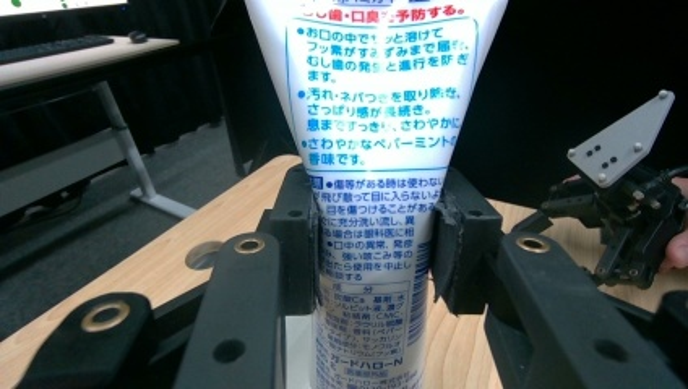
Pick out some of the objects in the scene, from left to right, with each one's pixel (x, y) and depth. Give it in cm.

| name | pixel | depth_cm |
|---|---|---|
| white desk | [21, 185] | 127.7 |
| black keyboard | [57, 47] | 118.9 |
| black computer mouse | [135, 36] | 121.4 |

